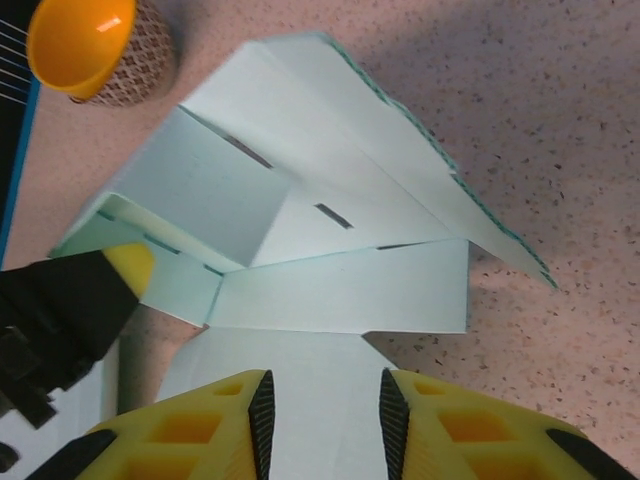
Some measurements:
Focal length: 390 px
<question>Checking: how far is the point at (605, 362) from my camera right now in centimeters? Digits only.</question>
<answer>15.4</answer>
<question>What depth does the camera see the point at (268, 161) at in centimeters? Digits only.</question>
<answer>14.0</answer>
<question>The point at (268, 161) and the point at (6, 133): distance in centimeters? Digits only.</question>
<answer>68.4</answer>
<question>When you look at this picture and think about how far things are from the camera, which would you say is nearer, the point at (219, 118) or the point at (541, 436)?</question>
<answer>point at (541, 436)</answer>
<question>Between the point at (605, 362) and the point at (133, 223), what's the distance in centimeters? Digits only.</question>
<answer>23.7</answer>
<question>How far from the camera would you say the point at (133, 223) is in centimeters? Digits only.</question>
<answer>22.1</answer>
